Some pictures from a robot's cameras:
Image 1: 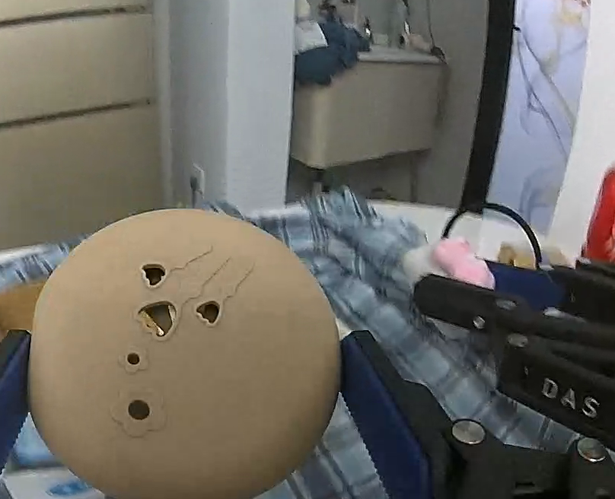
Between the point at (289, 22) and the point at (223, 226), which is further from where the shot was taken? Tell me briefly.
Probably the point at (289, 22).
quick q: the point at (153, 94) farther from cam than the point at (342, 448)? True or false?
true
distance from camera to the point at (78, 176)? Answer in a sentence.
That's 1.086 metres.
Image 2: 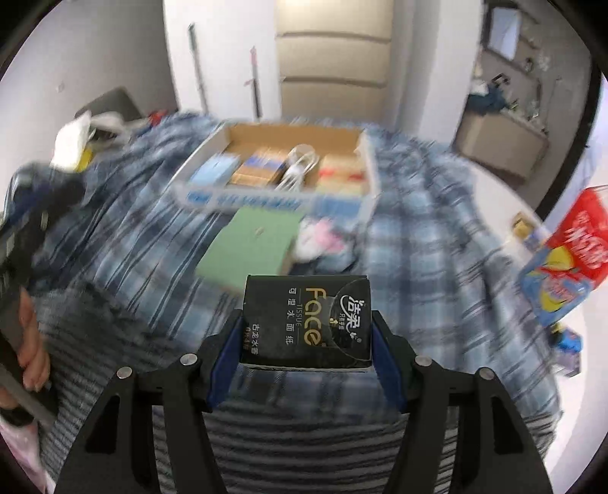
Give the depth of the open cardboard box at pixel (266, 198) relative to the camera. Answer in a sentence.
It's 0.242 metres away.
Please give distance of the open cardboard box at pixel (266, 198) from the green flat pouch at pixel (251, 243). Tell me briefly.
~0.062 metres
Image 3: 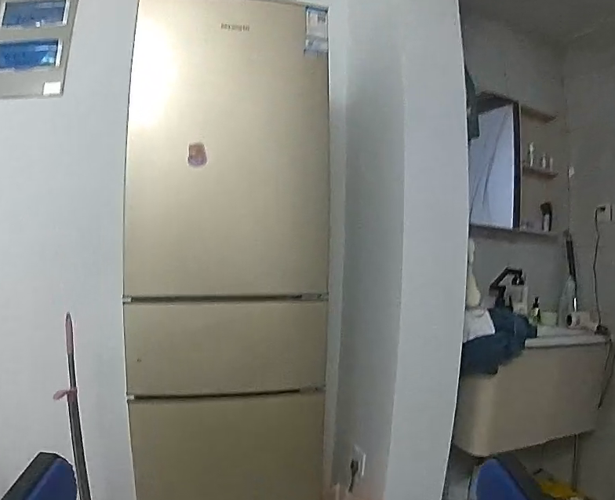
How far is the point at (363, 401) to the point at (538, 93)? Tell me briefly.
roughly 1.739 metres
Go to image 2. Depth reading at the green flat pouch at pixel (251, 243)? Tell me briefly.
Estimated at 0.207 metres.
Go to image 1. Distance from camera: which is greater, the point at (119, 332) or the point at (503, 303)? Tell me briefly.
The point at (503, 303).
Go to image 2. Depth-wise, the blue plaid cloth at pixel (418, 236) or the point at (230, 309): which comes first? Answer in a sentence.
That's the point at (230, 309).
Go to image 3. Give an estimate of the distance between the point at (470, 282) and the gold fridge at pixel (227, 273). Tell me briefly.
~0.806 metres
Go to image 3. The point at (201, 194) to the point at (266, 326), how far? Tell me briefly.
0.369 metres
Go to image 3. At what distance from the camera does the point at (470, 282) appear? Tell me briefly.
1.520 metres from the camera.
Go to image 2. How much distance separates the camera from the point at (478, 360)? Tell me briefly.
Close to 0.141 metres.
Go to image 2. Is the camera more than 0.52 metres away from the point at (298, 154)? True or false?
false
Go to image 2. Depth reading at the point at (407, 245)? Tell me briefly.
About 0.239 metres.
